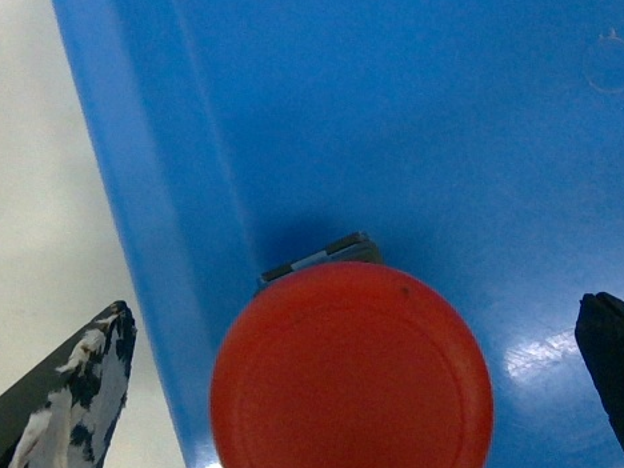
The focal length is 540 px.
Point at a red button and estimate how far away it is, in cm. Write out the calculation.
Position in the image: (351, 386)
Opposite edges: (212, 383), (490, 383)
Size in pixels = 490 - 212 = 278 px
Physical size ~ 4.0 cm
Distance from the camera = focal length * physical size / size in pixels = 540 * 4.0 / 278 = 7.8 cm
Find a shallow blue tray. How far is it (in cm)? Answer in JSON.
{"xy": [407, 26], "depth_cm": 15.7}
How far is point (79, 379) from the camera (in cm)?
7.8
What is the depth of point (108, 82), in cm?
13.5
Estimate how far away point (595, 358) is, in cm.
9.7
